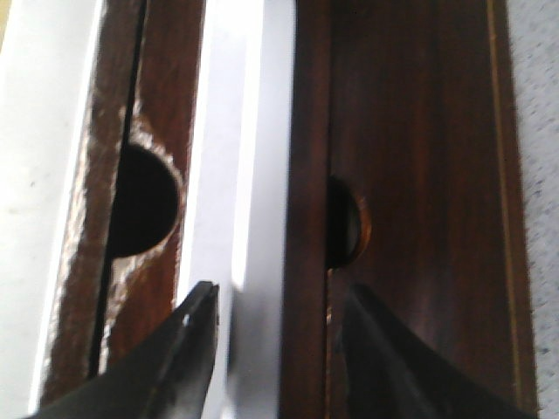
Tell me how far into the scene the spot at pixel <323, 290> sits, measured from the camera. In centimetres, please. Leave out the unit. 17.0
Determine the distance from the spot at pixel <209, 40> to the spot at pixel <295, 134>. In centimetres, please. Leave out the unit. 4.8
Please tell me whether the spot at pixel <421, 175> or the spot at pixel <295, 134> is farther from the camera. spot at pixel <421, 175>
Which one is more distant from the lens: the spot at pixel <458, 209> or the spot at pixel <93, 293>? spot at pixel <458, 209>
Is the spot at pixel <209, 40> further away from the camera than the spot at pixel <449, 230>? Nope.
